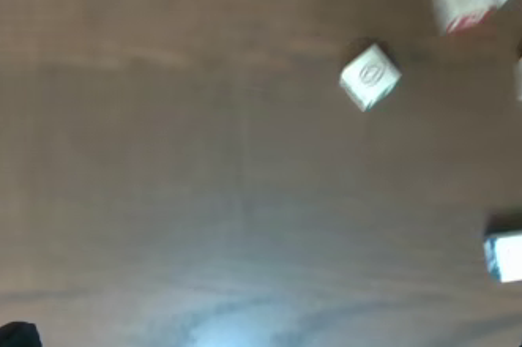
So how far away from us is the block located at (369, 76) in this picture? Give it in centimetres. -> I'd say 36.7 cm.
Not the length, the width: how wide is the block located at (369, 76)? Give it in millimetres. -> That'd be about 37 mm.
